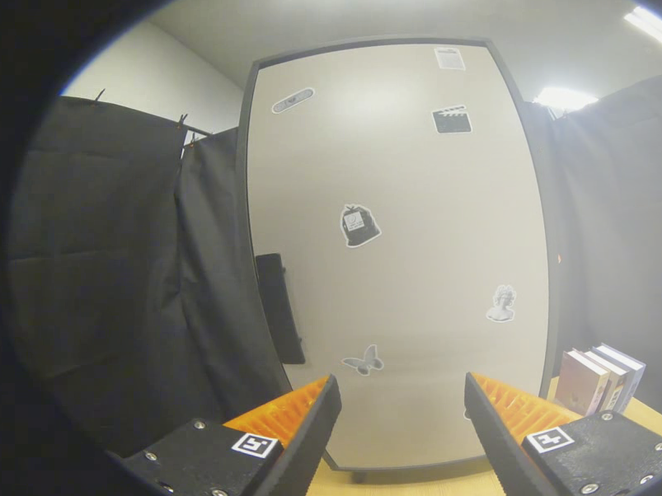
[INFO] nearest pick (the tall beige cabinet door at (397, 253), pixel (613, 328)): The tall beige cabinet door at (397, 253)
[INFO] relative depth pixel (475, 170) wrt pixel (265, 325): -5.0 centimetres
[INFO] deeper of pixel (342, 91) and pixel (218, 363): Pixel (218, 363)
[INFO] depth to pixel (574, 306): 69.6 centimetres
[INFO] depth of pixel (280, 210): 32.3 centimetres
